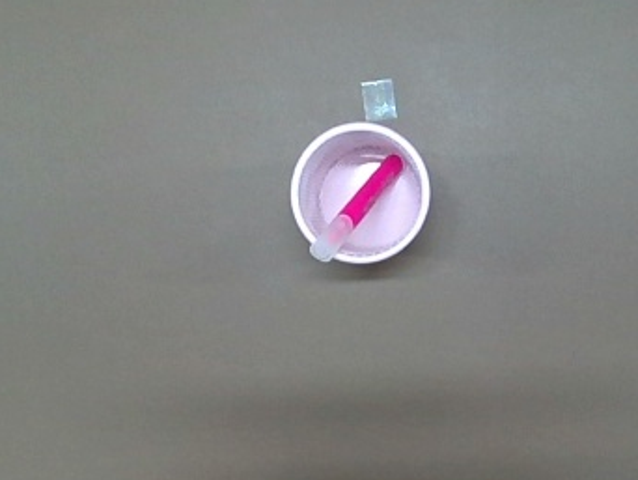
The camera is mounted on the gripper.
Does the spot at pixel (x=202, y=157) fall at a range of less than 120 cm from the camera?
Yes
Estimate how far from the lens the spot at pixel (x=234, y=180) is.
57.6 cm
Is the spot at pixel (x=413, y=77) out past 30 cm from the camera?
Yes
